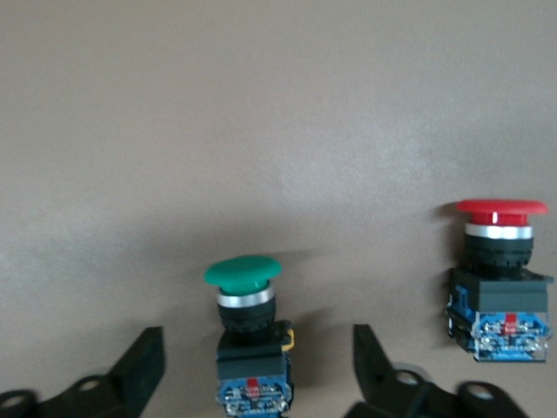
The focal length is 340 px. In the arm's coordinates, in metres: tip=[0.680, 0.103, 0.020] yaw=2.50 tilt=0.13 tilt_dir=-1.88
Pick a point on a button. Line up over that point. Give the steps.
Button: pixel (245, 336)
Spot straight below the gripper: (258, 333)
Offset right in the picture ≈ -0.007 m
Offset up in the picture ≈ -0.001 m
Picture right, in the arm's axes = (cos(yaw), sin(yaw)) = (cos(2.50), sin(2.50)) = (-0.801, 0.598)
Picture up, in the arm's axes = (-sin(yaw), cos(yaw)) = (-0.598, -0.801)
Move = offset right × picture right + offset up × picture up = -0.007 × (-0.801, 0.598) + (-0.001) × (-0.598, -0.801) = (0.006, -0.003) m
Goal = tip + move = (0.680, 0.103) + (0.006, -0.003) = (0.686, 0.100) m
Length of the move = √(0.006² + (-0.003)²) = 0.007 m
Lined up to begin with (within 0.02 m)? 0.007 < 0.02, so yes
